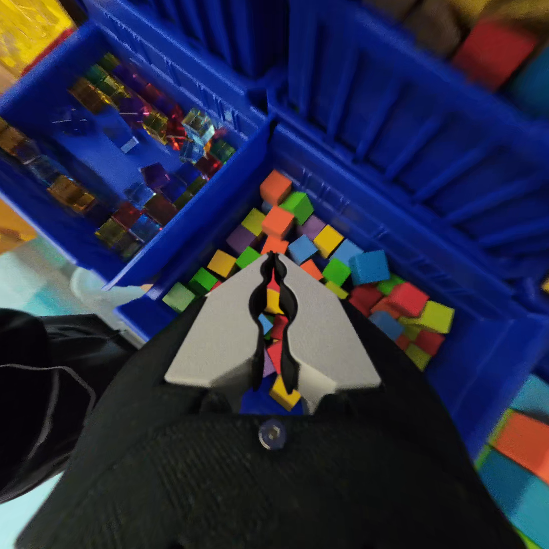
1. What's the depth of pixel [86, 72] in this frame?
about 29.8 cm
2. Depth order question: does pixel [529, 80] come after pixel [455, 266] going away from the camera?
no
3. Give me the depth of pixel [429, 268].
about 22.1 cm
4. What is the distance between the camera and pixel [167, 392]?
about 6.1 cm
5. Give me the depth of pixel [27, 275].
about 145.2 cm
